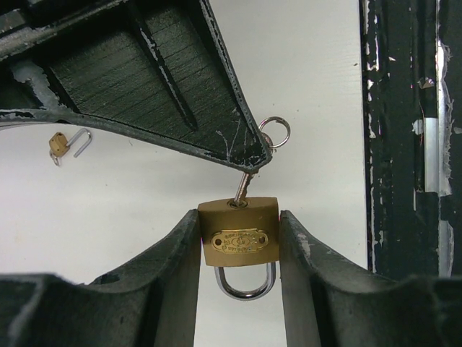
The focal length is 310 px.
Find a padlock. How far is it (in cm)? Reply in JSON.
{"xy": [239, 227], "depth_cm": 13.7}
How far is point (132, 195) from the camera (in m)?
0.448
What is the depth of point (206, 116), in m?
0.124
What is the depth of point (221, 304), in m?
0.407
